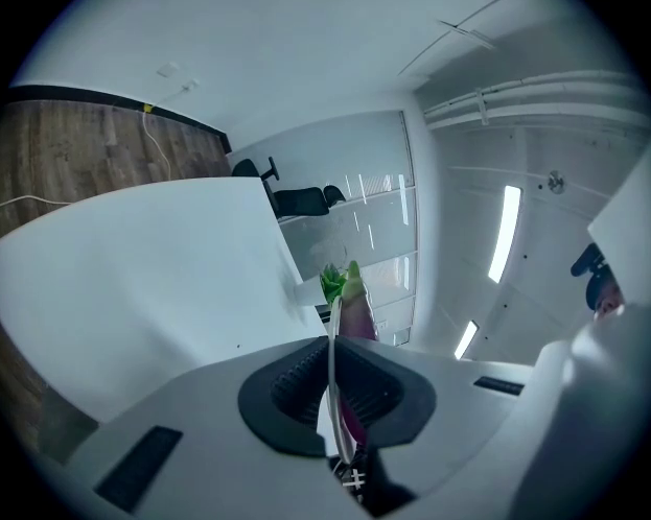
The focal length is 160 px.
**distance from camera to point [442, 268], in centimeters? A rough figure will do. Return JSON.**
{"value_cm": 274}

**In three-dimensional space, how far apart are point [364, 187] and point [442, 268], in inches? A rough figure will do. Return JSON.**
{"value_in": 90}

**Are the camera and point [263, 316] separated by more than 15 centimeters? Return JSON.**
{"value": true}

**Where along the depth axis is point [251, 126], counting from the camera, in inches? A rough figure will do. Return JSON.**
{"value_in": 60}

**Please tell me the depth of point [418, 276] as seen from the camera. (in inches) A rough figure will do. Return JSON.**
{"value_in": 110}

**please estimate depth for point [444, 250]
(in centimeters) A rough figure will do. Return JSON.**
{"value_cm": 254}

